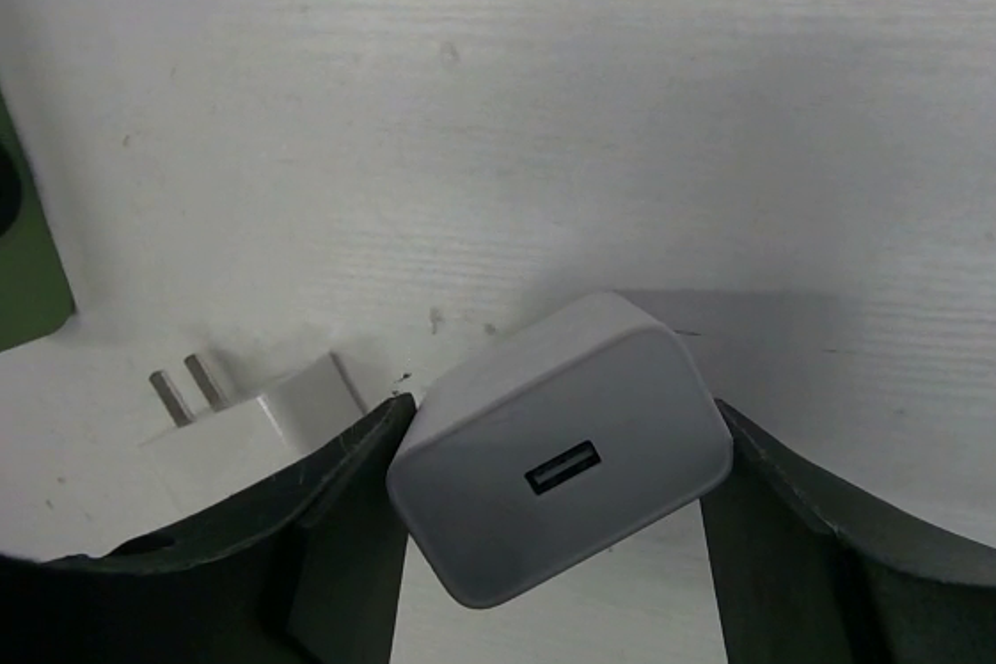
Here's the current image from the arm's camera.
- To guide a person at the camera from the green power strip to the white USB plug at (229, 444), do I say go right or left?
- Right.
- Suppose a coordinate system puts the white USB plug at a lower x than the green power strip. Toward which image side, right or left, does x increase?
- Left.
